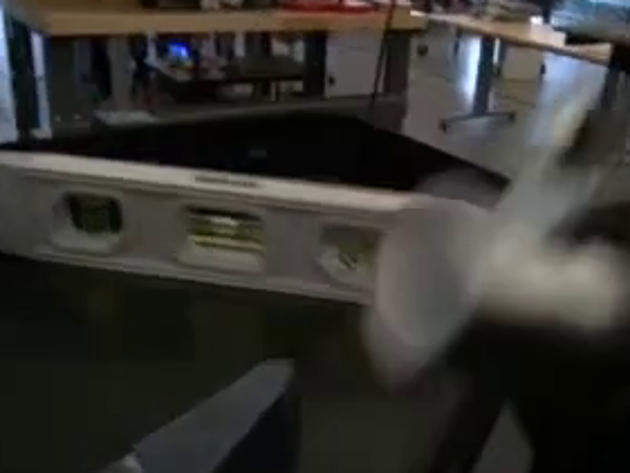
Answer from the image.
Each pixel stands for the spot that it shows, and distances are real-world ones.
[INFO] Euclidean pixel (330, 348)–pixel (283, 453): 16.1 centimeters
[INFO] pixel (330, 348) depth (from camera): 25.9 centimeters
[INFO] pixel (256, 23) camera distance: 233.8 centimeters
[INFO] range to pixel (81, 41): 227.7 centimeters
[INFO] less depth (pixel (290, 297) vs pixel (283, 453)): pixel (283, 453)
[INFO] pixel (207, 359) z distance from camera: 25.0 centimeters
